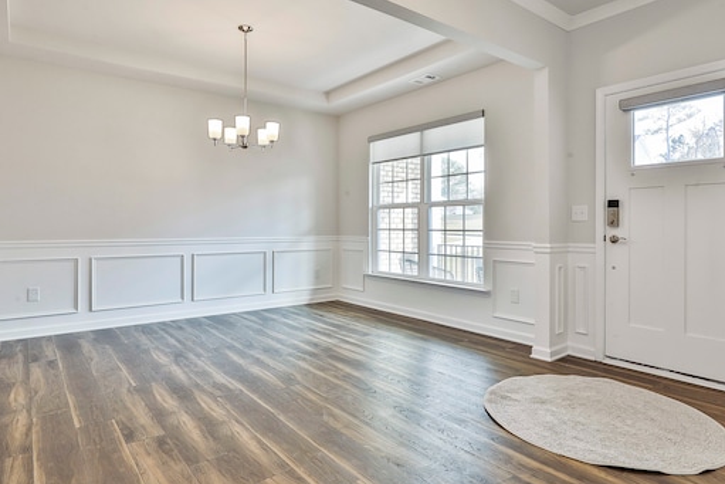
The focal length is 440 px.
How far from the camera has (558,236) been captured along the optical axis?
3661 mm

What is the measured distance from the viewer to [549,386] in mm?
2934

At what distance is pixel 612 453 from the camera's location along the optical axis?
6.81 feet

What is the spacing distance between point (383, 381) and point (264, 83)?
12.5 feet

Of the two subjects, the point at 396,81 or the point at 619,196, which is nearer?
the point at 619,196

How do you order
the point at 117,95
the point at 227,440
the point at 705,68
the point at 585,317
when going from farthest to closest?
the point at 117,95 → the point at 585,317 → the point at 705,68 → the point at 227,440

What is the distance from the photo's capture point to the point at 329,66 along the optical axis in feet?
15.6

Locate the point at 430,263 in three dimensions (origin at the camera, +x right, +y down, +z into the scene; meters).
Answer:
(0.78, 0.24, 5.05)

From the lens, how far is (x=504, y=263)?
4253mm

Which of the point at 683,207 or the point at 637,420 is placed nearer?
the point at 637,420

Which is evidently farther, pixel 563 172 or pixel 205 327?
pixel 205 327

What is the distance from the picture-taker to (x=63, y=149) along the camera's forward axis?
4.40m

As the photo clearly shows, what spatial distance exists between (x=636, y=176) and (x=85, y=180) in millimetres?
5065

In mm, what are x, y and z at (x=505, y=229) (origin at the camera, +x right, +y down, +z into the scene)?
(1384, -125, 4246)

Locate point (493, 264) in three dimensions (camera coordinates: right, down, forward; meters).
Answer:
(1.29, 0.22, 4.34)

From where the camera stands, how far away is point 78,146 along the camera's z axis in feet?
14.7

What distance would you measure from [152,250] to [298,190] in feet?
6.64

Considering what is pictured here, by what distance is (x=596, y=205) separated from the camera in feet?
11.6

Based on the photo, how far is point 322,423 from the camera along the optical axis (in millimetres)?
2431

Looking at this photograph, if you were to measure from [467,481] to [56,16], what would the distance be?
4464 mm

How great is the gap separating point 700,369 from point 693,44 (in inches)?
88.1

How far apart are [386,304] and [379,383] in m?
2.56

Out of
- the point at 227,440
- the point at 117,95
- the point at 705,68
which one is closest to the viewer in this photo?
the point at 227,440
